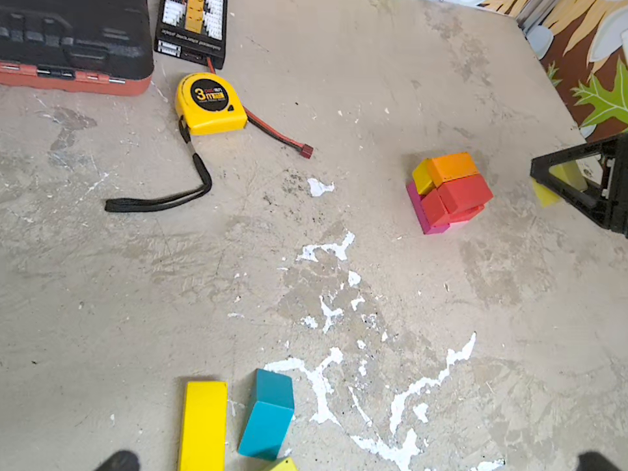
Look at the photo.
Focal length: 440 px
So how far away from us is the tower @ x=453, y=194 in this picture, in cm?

44 cm

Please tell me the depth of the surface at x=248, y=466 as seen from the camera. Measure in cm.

32 cm

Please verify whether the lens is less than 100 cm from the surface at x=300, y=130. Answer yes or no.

yes

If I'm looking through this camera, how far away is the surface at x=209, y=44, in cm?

46 cm

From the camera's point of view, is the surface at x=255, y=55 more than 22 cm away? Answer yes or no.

yes

